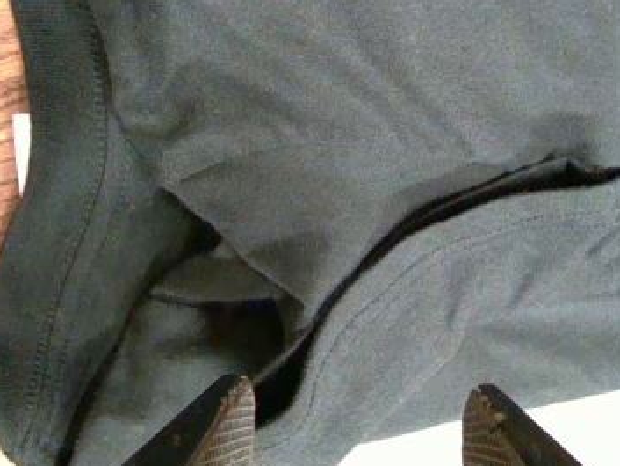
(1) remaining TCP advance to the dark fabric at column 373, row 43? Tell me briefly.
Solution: Approximately 10.9 centimetres.
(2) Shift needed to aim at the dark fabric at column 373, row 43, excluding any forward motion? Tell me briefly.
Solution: 0.4 centimetres right and 3.9 centimetres up, then it's aligned.
